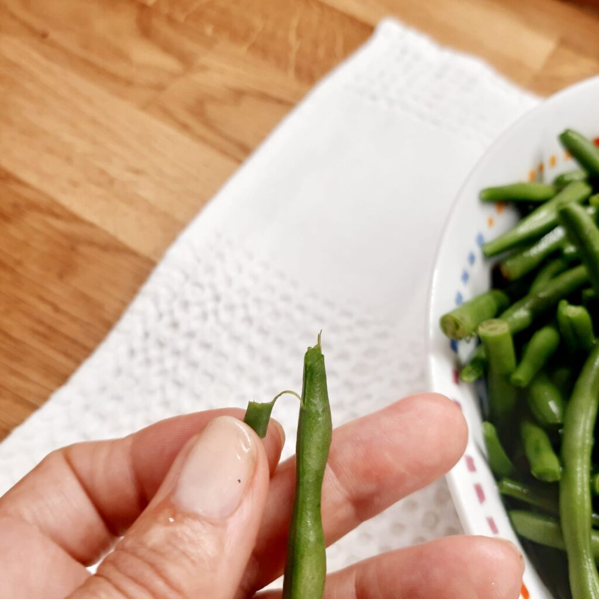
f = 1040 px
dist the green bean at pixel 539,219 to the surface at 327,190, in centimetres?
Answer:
About 9.9cm, straight-line.
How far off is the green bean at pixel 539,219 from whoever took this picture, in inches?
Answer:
About 13.8in.
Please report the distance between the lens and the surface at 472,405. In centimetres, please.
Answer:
Approximately 33.3cm.
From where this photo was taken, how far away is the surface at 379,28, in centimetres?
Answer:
Close to 46.3cm.
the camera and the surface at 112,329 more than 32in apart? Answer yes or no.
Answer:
No
